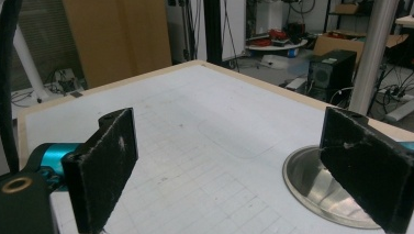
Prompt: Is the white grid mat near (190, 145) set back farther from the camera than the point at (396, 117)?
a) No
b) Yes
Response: a

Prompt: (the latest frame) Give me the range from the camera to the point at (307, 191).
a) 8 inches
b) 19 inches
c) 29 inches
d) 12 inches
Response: d

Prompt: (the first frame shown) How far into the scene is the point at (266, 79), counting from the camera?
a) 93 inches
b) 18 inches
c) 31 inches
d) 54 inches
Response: a

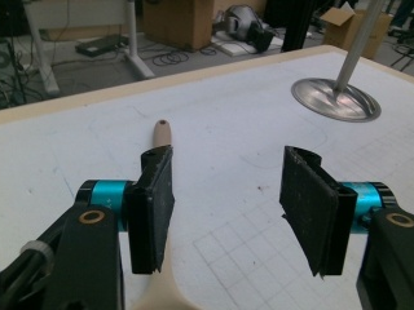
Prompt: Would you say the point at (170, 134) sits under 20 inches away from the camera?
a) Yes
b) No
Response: a

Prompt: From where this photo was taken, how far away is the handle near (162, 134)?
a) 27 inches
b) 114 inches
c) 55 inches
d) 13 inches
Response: d

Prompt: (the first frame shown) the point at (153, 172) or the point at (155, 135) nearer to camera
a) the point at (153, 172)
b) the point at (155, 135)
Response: a

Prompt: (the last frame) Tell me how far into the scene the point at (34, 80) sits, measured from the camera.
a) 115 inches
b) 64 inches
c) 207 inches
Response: b

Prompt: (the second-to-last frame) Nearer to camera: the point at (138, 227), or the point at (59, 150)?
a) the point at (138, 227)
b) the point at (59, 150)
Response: b

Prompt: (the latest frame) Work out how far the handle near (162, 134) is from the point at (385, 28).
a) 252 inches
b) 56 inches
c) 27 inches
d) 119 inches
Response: d

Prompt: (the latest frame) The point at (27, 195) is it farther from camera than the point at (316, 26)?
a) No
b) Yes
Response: a

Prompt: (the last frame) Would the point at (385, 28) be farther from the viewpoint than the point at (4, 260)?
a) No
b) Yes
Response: b

